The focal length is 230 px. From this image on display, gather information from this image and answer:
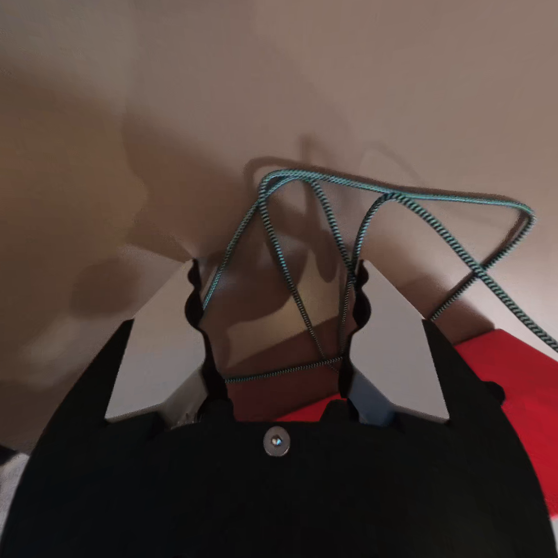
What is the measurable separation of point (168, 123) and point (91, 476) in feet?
0.450

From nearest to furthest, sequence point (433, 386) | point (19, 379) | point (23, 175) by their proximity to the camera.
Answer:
1. point (433, 386)
2. point (23, 175)
3. point (19, 379)

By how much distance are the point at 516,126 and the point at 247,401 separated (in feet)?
0.861

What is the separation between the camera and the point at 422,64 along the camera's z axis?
0.111 meters

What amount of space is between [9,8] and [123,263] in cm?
11.4

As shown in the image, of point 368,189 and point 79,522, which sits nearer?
point 79,522

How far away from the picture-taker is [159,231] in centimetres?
14.0

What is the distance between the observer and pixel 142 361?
72 mm

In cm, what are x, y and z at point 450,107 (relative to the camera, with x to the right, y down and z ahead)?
(8.8, -8.8, 12.0)

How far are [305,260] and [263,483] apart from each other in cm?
12.3

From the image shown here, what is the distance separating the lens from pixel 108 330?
0.170 metres

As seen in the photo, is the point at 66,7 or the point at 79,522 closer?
the point at 79,522

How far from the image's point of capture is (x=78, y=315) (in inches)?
6.41

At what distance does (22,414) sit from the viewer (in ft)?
0.670

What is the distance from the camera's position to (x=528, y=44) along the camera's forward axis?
0.110m

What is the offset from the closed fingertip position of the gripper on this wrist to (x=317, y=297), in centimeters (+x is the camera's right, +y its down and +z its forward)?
(2.8, 2.6, 1.4)

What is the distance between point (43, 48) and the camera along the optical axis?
102 mm

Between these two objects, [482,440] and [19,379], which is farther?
[19,379]

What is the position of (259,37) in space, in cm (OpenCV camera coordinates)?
(-0.9, -10.7, 10.4)

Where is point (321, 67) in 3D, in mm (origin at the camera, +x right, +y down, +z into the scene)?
(20, -99, 110)

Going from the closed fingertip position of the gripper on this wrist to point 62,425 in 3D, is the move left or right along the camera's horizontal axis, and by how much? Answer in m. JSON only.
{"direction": "left", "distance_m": 0.052}

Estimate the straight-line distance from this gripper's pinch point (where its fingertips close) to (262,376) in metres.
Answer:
0.105

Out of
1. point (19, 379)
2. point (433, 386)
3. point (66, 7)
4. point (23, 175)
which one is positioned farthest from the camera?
point (19, 379)

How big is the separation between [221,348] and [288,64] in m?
0.178

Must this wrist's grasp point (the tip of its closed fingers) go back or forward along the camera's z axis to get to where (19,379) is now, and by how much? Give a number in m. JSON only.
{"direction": "forward", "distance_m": 0.033}

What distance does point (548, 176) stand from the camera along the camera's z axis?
5.41 inches

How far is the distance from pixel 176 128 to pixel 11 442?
321 millimetres
